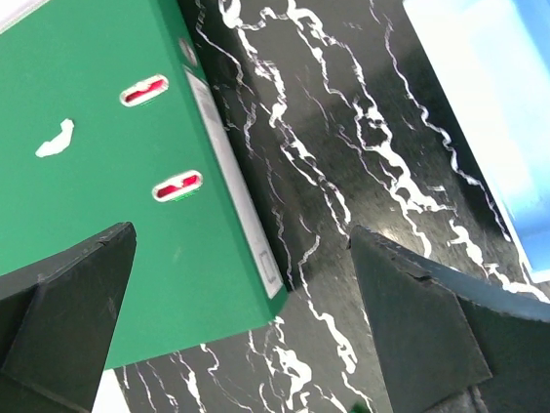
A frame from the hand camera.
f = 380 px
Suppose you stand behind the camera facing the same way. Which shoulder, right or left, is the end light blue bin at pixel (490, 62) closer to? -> Right
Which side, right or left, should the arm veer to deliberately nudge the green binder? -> Left
